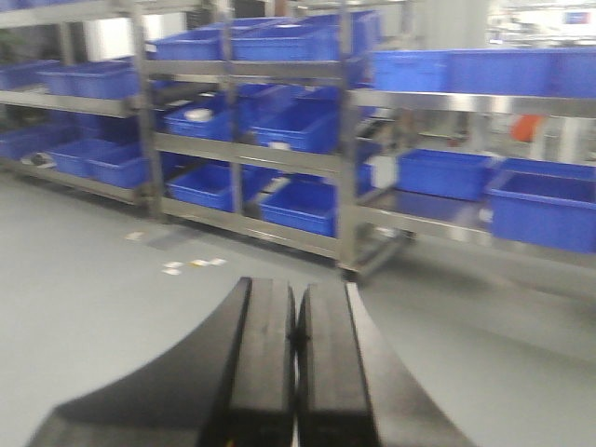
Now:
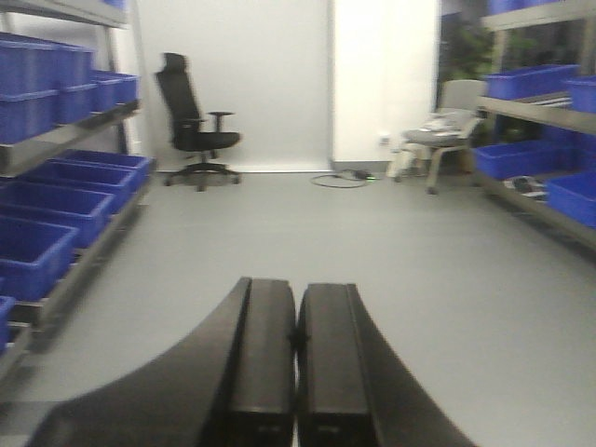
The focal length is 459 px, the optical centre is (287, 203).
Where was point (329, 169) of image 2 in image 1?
hidden
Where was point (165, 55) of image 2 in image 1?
out of view
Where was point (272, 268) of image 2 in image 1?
[61, 266]
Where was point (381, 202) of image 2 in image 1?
hidden
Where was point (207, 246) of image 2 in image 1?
out of view
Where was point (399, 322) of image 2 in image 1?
[188, 289]
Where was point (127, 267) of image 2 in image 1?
out of view
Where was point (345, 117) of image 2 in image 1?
hidden
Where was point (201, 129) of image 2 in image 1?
out of view
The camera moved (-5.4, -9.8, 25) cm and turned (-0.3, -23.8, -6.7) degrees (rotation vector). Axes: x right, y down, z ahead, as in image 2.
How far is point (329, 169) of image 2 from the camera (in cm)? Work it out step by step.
Match in image 1: hidden, so can't triangulate
Depth by eye ≈ 432.1 cm
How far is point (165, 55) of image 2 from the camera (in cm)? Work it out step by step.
Match in image 1: out of view, so can't triangulate
Depth by eye ≈ 385.5 cm
